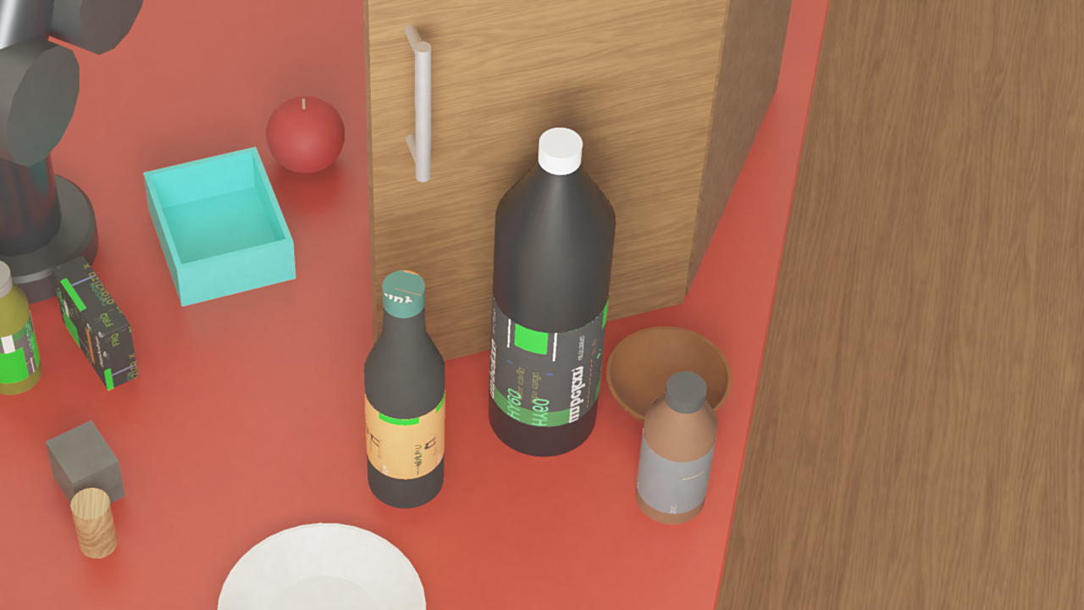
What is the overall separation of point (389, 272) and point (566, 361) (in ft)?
0.512

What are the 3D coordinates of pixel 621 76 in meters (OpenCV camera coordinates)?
(0.058, -0.168, 1.586)

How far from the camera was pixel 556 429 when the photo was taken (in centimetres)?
169.1

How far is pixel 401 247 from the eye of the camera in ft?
5.404

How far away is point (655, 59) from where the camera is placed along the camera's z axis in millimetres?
1584

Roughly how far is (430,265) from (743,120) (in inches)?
13.07

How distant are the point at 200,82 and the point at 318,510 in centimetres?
48.9

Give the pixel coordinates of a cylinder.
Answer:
[94,523]

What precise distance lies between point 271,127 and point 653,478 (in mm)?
485

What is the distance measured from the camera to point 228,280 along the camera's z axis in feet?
5.898

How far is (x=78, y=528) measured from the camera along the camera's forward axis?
1.613 meters

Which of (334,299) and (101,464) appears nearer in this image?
(101,464)

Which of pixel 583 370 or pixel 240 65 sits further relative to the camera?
pixel 240 65

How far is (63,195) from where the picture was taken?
72.00 inches

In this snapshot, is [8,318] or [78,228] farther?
[78,228]

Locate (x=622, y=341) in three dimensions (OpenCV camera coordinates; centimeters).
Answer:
(6.5, 3.0, 175.7)

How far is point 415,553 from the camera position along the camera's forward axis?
1653mm

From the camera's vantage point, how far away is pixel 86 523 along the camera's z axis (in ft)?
5.255
